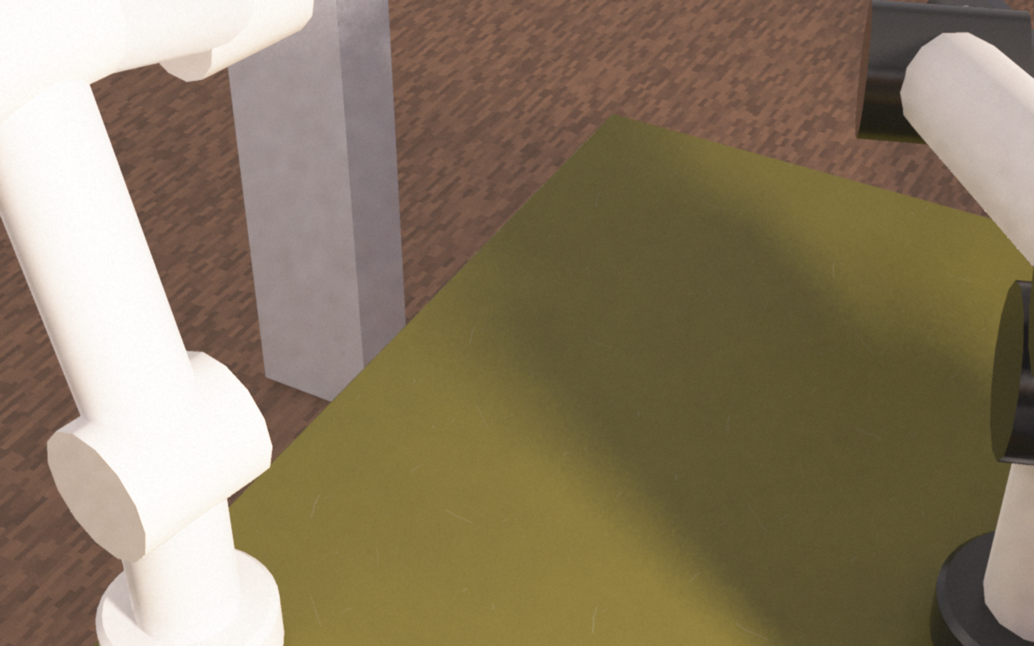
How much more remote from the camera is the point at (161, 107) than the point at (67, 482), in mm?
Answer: I'd say 2007 millimetres.
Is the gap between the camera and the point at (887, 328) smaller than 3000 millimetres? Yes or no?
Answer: yes
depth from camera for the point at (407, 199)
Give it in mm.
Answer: That's 2626 millimetres.
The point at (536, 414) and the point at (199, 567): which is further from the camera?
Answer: The farther one is the point at (536, 414).
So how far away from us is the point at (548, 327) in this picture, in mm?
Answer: Roughly 1157 millimetres from the viewpoint.
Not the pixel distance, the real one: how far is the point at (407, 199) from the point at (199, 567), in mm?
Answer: They're about 1792 millimetres apart.
